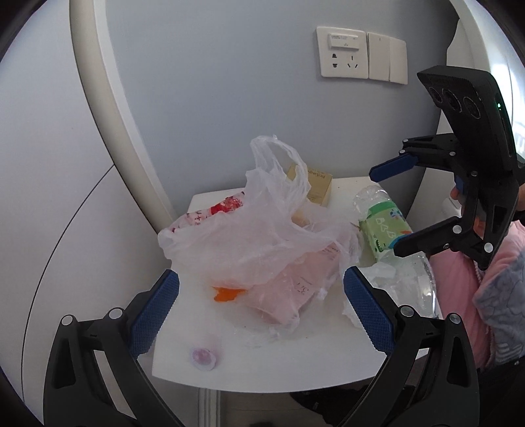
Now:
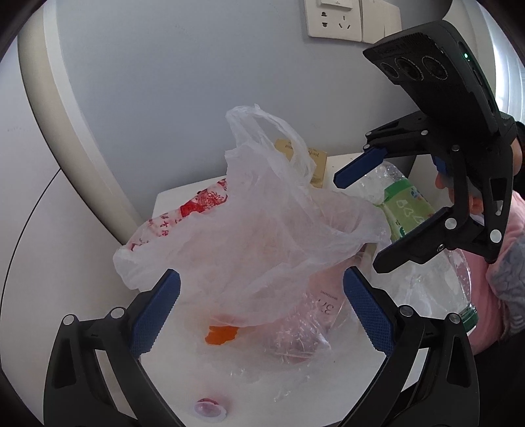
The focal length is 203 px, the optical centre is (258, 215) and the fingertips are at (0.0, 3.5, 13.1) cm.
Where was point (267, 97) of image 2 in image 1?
[284, 126]
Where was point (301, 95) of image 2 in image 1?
[312, 126]
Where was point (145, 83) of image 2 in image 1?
[188, 109]
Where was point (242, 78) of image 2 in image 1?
[263, 111]
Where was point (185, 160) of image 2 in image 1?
[218, 171]
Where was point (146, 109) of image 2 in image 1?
[188, 129]
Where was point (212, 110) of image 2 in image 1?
[239, 135]
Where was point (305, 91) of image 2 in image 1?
[316, 123]
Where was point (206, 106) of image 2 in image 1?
[235, 131]
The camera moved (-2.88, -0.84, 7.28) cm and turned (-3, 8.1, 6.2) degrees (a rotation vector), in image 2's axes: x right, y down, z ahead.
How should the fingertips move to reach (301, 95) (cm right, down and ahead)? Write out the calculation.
Match in image 1: (312, 126)
Lens distortion: significant, but it mostly cancels in the depth
Without the rotation = (312, 126) rotated by (3, -8.1, -6.2) degrees = (273, 112)
Disparity in x = 273 - 301 = -28 px
Pixels from centre = 273 - 258 = 15 px
Depth = (focal length * move right - pixels from centre * move ahead) / disparity = (203 * (-2.88) - 15 * 7.28) / (-28) = (-584.64 - 109.2) / (-28) = -693.84 / (-28) = 24.8 cm
Right of the camera: about 6.1 cm
Down from the camera: about -17.2 cm
Offset = (right, down, depth) - fingertips = (6.1, -17.2, 24.8) - (0.0, 3.5, 13.1) = (6.1, -20.7, 11.7) cm
Between the fingers? no
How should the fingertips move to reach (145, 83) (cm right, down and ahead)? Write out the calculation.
Match in image 1: (188, 109)
Lens distortion: too large to triangulate
Depth: about 19.0 cm
Right of the camera: about -14.7 cm
Down from the camera: about -17.1 cm
Offset = (right, down, depth) - fingertips = (-14.7, -17.1, 19.0) - (0.0, 3.5, 13.1) = (-14.7, -20.6, 5.9) cm
Between the fingers? no
